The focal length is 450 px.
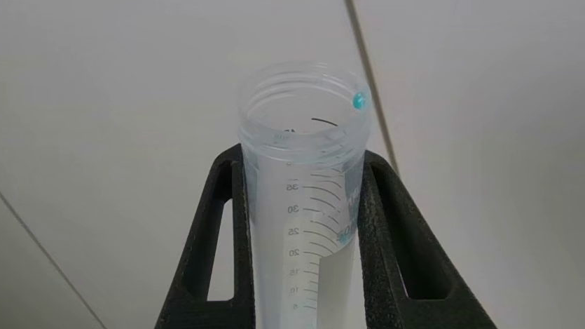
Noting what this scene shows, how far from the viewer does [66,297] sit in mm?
574

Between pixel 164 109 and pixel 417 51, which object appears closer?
pixel 417 51

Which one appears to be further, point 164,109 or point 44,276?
point 44,276

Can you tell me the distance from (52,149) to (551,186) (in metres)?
0.403

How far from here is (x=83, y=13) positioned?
1.016 ft

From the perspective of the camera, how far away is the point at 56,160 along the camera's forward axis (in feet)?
1.352

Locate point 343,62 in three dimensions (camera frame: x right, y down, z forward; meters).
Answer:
(0.031, -0.061, 0.277)

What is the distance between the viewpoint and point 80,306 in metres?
0.576

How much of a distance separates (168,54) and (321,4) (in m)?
0.115

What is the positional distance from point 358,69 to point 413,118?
0.157ft

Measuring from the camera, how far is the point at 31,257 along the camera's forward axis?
53.9 centimetres

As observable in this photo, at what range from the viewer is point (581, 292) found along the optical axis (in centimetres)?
34.6

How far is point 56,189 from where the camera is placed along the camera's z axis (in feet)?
1.442

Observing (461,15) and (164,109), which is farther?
(164,109)

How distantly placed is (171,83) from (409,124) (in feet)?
0.550

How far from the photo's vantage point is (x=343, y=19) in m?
0.262

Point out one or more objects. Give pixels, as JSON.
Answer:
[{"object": "clear graduated test tube", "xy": [305, 219]}]

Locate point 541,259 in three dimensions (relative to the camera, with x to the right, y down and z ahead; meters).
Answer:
(0.181, 0.069, 0.337)
